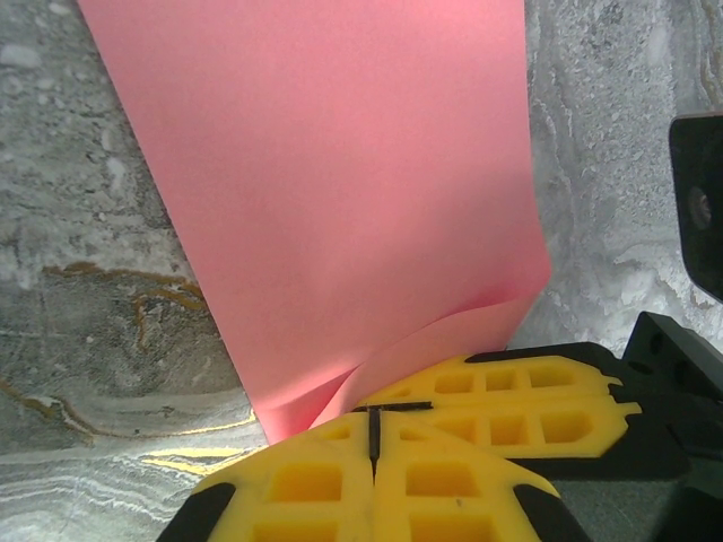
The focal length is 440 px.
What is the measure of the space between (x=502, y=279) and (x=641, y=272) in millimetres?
88

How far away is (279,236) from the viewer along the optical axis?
0.303ft

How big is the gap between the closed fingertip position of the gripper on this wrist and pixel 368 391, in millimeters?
25

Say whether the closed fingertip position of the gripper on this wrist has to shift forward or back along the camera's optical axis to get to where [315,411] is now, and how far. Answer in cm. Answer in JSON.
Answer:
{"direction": "forward", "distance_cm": 1.8}

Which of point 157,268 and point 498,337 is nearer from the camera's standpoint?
point 157,268

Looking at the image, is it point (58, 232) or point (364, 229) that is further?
point (364, 229)

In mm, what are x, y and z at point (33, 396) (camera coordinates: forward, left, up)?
(77, 58, -22)

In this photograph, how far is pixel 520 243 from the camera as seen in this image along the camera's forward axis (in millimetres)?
135

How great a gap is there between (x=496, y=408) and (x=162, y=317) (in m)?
0.07

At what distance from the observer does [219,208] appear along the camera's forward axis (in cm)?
8.4

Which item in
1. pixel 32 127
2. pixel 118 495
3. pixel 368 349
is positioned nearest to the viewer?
pixel 32 127

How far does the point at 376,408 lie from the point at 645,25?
5.56 inches

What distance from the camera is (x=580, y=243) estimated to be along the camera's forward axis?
0.15 m

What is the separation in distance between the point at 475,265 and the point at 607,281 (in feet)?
0.25

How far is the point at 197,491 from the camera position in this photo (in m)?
0.06

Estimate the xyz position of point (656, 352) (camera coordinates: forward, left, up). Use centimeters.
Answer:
(12.6, -8.3, -2.3)

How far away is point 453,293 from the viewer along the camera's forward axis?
0.12m

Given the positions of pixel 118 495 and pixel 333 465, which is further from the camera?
pixel 118 495

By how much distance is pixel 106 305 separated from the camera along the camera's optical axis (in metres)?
0.08

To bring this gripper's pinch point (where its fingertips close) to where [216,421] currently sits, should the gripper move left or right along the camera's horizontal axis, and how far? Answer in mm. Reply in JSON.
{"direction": "left", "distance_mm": 35}

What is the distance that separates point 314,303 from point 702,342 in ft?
0.36

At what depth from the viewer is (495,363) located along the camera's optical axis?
4.75 inches

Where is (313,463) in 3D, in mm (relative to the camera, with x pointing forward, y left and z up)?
(70, 9, -30)

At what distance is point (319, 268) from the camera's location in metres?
0.10

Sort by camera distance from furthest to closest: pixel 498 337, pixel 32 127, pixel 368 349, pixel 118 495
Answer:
1. pixel 498 337
2. pixel 368 349
3. pixel 118 495
4. pixel 32 127

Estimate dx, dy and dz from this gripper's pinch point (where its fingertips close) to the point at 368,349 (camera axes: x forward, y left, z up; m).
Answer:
(0.022, 0.001, 0.015)

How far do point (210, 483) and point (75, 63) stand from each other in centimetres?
6.6
